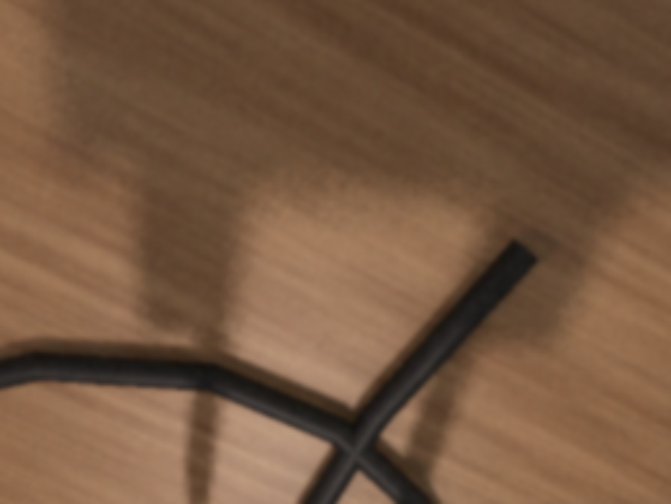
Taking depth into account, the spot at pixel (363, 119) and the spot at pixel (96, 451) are 79 millimeters apart.
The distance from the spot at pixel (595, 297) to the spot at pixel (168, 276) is 74 millimeters.
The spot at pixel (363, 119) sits 127 millimeters from the camera.
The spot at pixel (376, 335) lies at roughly 136 millimeters from the camera.
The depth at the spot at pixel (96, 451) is 140 millimeters.
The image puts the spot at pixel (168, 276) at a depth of 132 millimeters.
